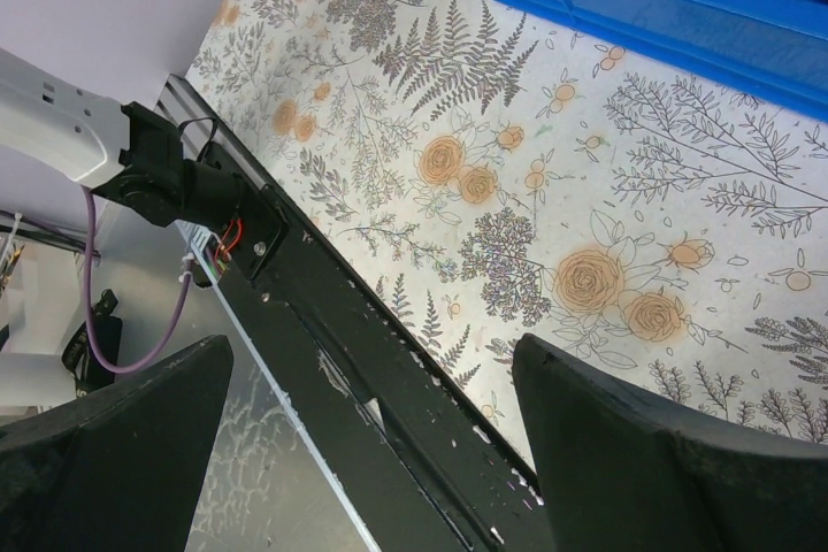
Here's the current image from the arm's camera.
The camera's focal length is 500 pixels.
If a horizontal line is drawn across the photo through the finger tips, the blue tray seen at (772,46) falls above it.
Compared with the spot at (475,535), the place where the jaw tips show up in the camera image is higher.
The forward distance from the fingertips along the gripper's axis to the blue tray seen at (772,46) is 0.12 m.
